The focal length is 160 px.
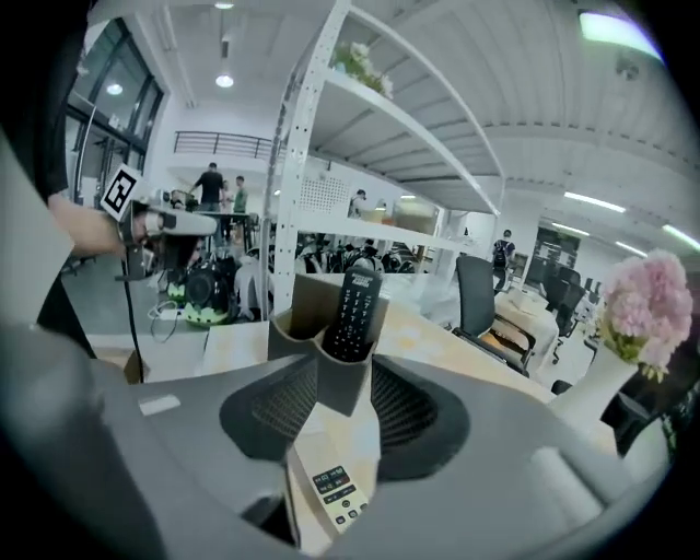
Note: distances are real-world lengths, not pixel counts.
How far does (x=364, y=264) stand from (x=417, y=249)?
13.786 ft

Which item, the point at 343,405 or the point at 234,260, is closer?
the point at 343,405

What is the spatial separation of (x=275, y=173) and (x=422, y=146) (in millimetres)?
769

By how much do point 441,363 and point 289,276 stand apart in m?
0.433

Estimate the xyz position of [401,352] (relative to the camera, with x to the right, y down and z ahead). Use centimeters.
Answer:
(12.9, 18.1, 35.2)

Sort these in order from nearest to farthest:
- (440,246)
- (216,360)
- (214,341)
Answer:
(216,360) → (214,341) → (440,246)

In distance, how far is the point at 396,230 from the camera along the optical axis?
58.4 cm

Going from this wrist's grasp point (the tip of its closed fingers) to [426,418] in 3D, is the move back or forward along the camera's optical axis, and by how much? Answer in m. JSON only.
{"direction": "back", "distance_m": 0.049}

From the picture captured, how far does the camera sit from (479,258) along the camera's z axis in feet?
2.715

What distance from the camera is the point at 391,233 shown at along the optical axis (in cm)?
57.2

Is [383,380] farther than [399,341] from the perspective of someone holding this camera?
No

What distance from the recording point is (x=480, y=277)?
2.630 ft

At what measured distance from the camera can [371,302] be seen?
204 millimetres

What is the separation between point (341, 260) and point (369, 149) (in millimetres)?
1365

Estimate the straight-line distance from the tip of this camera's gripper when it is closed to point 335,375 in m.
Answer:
0.124

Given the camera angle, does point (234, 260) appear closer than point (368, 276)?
No

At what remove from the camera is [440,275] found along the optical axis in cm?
195.5

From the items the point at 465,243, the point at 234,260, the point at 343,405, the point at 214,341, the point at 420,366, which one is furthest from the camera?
the point at 465,243

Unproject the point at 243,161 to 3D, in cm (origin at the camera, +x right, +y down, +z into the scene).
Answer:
(-364.2, -401.9, 465.7)

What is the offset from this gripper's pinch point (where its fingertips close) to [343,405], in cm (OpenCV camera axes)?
(0.4, 13.2, 9.3)

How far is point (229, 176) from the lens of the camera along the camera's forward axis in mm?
4542

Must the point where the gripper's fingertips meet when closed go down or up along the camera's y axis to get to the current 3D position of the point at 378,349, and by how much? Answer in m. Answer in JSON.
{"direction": "down", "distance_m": 0.119}

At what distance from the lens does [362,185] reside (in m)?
4.273

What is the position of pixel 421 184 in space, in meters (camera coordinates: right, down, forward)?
(0.587, -0.703, 1.136)

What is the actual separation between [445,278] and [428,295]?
3.387 feet

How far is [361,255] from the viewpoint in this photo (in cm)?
180.7

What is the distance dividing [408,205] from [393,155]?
515mm
